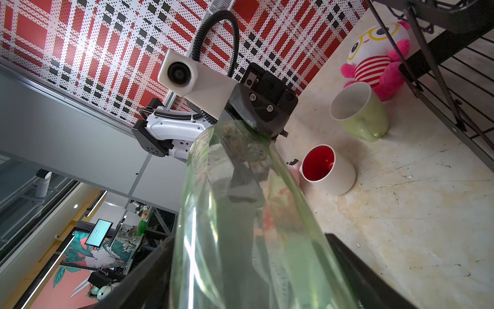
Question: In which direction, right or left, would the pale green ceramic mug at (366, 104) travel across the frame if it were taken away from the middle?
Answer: right

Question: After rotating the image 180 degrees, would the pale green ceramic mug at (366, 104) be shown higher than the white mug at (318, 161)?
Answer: no

